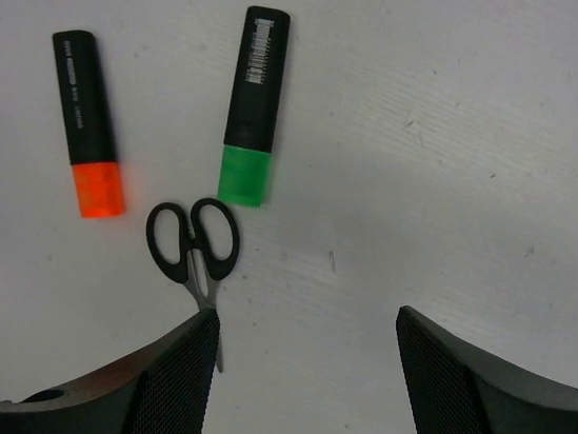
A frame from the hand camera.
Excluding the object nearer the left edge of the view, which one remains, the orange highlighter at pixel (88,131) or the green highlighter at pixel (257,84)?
the green highlighter
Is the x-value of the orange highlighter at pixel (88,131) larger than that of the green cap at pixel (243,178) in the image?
no
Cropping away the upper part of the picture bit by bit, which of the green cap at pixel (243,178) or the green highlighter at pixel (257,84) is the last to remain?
the green cap
